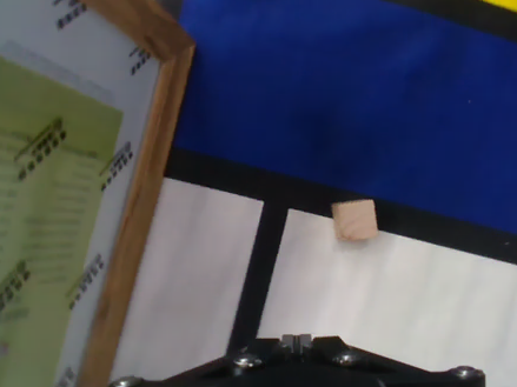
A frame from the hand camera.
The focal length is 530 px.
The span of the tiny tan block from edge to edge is 31 mm.
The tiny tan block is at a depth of 417 mm.
